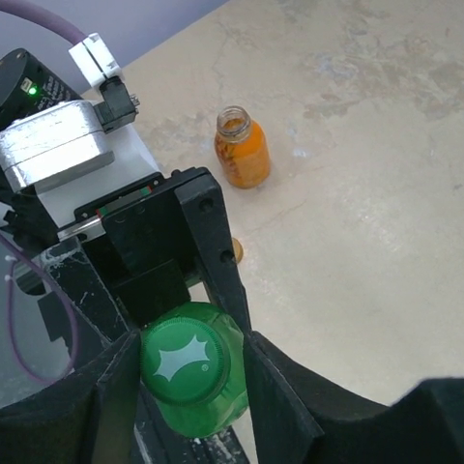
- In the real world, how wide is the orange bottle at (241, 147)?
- 2.3in.
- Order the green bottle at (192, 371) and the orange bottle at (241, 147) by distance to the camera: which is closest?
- The green bottle.
